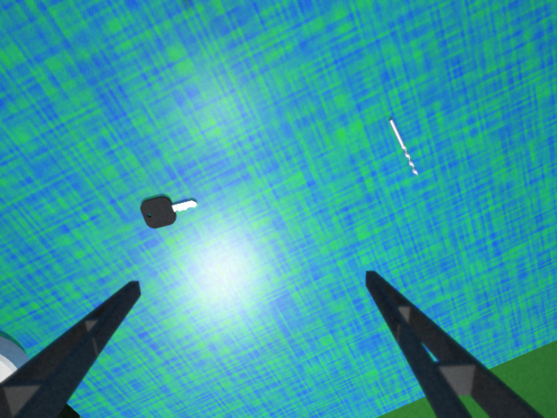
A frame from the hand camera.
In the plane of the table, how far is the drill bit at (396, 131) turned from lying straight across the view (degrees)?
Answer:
58
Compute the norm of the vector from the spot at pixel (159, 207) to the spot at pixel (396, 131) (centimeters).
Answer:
22.4
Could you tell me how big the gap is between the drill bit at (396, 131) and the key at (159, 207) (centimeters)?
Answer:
18.8
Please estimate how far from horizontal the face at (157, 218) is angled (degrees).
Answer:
0
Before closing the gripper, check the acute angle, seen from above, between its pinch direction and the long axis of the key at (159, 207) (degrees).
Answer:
11
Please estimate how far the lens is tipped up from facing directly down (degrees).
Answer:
23
